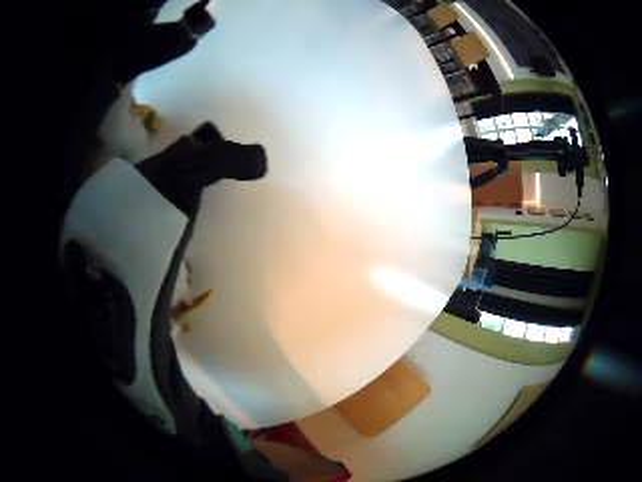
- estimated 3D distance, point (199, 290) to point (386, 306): 14.2cm
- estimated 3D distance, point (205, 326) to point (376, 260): 12.6cm
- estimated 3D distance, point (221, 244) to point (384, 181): 11.2cm
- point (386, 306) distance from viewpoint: 12.2cm
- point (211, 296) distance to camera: 6.9cm
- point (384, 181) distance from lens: 10.5cm
